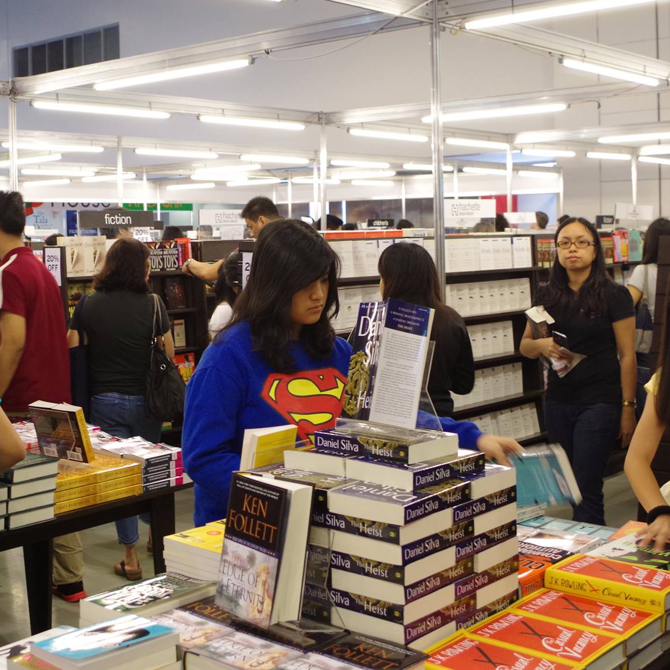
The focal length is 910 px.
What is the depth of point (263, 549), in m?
1.697
